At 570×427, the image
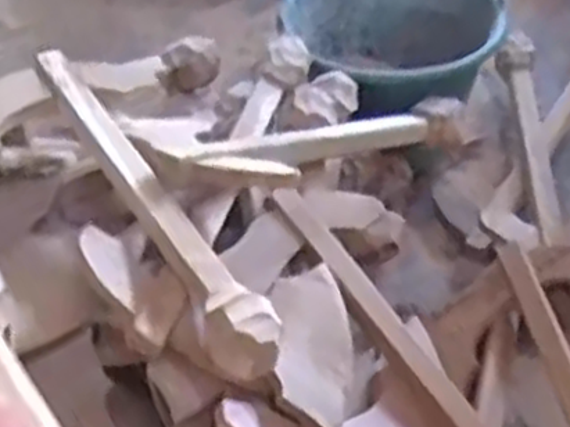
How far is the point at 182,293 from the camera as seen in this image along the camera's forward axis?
0.737 m

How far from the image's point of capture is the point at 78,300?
80.4cm

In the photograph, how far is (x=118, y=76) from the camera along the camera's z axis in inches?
34.17

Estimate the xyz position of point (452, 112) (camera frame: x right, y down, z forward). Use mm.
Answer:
(179, -108, 1005)

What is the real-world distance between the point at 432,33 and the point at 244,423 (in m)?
0.618

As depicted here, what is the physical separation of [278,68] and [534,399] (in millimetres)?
409

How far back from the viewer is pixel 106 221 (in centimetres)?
88.5

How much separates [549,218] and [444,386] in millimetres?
290

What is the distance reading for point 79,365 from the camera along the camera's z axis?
776 millimetres

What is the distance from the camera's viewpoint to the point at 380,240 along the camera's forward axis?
3.081ft

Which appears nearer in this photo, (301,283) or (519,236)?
(301,283)

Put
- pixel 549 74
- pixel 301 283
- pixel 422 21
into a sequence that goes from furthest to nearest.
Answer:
pixel 549 74
pixel 422 21
pixel 301 283

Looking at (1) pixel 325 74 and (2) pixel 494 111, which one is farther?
(2) pixel 494 111

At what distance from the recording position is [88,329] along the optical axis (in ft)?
2.609

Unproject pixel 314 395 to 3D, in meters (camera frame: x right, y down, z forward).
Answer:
(0.023, 0.142, 0.739)

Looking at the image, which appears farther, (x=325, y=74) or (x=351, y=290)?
(x=325, y=74)

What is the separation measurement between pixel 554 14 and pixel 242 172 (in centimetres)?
81.5

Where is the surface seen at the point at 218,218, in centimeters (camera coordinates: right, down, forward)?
(-5.6, 0.4, 80.4)

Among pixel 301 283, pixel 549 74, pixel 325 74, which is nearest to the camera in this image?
pixel 301 283

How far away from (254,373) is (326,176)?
27.8 cm

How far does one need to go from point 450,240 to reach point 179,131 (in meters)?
0.354

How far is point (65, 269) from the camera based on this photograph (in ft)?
2.684

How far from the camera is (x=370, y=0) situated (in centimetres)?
116.8
